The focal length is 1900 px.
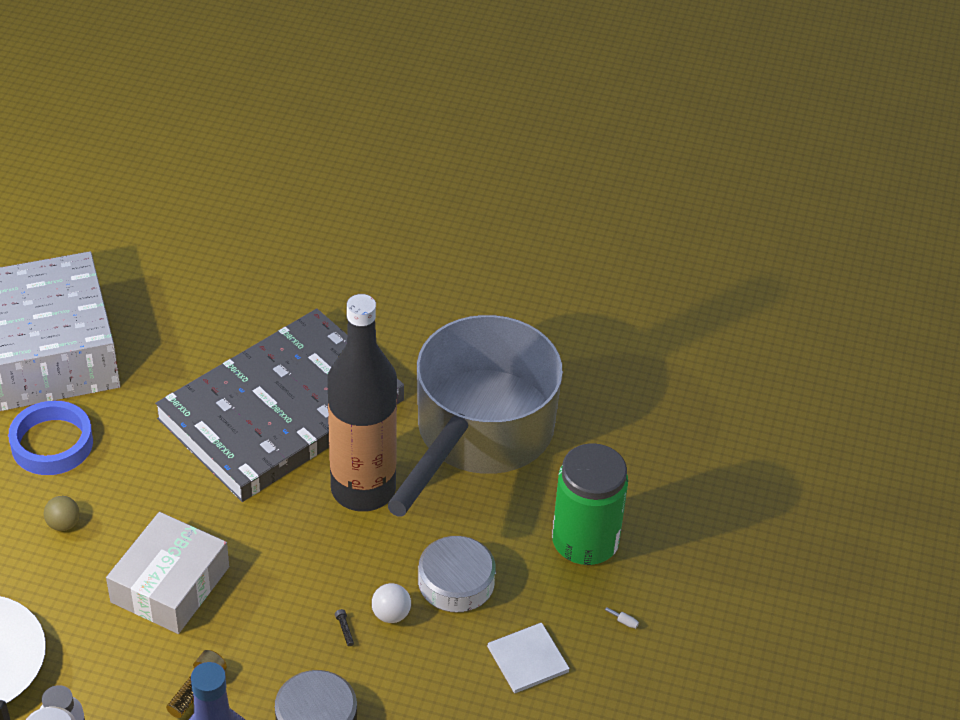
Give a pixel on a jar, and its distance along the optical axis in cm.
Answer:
(590, 504), 205.9 cm

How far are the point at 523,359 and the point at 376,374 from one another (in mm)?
312

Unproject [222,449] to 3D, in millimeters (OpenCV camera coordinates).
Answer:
(-299, 104, 2203)

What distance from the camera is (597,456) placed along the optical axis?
2.081 metres

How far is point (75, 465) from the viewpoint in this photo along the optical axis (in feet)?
7.252

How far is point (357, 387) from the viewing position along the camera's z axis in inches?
80.32

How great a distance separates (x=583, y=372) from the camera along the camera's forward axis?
2.346m

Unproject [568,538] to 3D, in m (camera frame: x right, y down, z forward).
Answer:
(0.099, 0.199, 2.114)

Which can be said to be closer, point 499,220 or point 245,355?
point 245,355

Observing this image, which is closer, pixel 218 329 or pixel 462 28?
pixel 218 329

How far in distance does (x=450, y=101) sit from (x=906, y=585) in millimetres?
980

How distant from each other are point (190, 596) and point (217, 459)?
0.199m

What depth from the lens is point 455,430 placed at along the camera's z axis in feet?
7.035

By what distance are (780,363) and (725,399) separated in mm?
97

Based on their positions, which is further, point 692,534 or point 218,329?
point 218,329

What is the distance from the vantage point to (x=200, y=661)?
200.2 centimetres

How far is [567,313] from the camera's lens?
241.4cm

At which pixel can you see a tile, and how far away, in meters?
(528, 657), 2.048 meters

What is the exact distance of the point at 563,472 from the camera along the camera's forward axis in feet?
6.779
